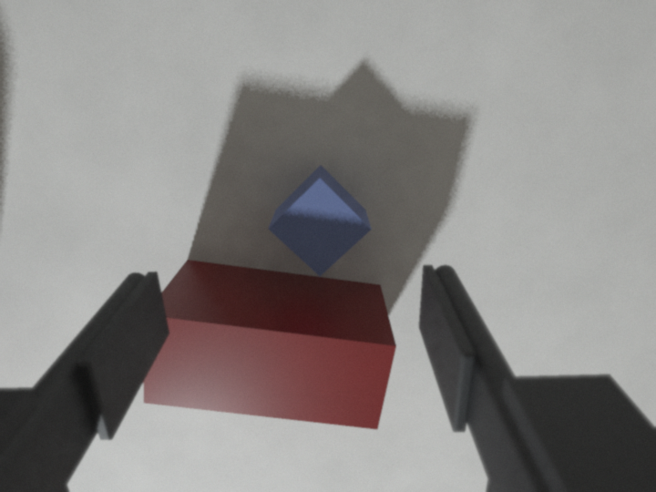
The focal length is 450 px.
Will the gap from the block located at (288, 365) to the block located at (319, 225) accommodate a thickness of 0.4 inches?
yes
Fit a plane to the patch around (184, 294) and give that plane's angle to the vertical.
approx. 0°
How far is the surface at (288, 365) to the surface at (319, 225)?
approx. 2.4 inches
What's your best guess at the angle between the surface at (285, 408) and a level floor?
approx. 0°
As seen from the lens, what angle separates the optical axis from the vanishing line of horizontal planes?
approx. 70°
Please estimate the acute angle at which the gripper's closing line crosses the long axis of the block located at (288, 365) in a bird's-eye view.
approx. 10°
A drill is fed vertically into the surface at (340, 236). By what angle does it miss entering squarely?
approx. 0°
